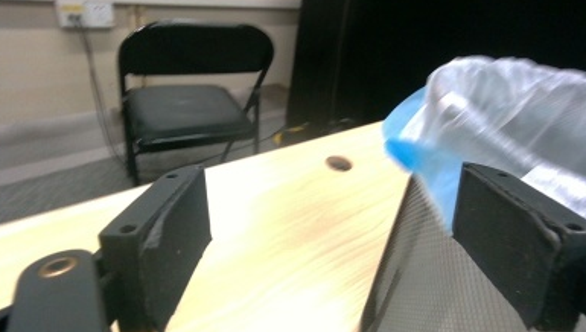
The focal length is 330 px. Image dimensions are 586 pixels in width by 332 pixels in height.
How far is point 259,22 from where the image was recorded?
1693 mm

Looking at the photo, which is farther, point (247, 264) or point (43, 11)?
point (43, 11)

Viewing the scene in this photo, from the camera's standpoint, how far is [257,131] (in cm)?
121.1

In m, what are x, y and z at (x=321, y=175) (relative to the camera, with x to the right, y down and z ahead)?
(0.051, 0.017, 0.575)

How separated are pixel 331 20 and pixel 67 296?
162.7cm

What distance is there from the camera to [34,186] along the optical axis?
51.93 inches

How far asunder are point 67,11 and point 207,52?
1.997 ft

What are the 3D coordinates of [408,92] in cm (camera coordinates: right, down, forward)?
(54.7, -34.9, 153.9)

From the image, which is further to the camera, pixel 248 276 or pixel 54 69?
pixel 54 69

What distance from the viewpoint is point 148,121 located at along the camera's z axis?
1.051 meters

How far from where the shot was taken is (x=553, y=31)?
1066 millimetres

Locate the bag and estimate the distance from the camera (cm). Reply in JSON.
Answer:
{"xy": [525, 122], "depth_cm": 27.4}

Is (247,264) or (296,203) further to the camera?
(296,203)

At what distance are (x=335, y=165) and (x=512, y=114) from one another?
36.0 centimetres

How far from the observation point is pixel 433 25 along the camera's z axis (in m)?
1.369

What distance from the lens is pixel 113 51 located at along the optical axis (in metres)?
1.297

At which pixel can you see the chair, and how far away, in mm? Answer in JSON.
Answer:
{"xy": [186, 93], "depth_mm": 1249}

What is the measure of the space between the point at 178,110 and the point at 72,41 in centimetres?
48.9

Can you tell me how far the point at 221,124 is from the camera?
111.8 cm
